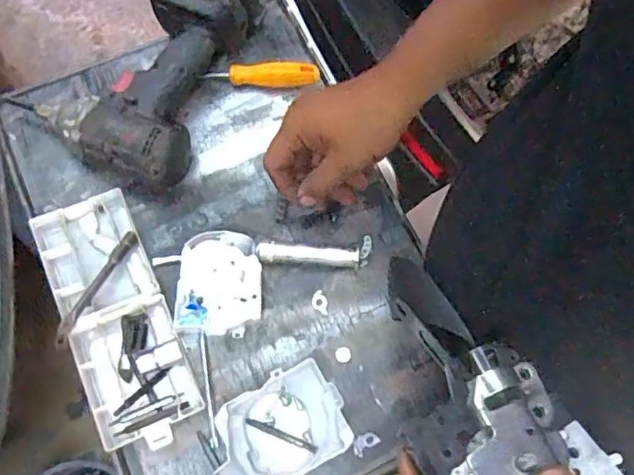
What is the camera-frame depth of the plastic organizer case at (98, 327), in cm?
50.7
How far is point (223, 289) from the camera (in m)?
0.49
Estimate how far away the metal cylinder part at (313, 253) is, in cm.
52.6
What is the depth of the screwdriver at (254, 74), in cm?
58.5
